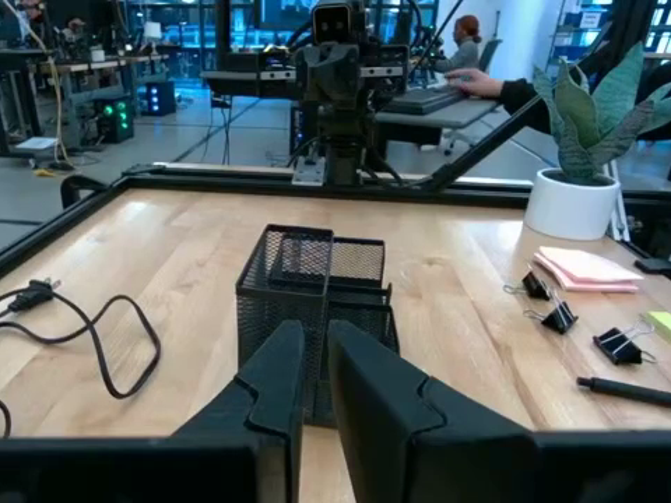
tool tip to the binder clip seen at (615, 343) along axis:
9.1 in
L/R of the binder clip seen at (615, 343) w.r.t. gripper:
right
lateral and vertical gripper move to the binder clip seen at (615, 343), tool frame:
right: 10.9 in; down: 5.5 in
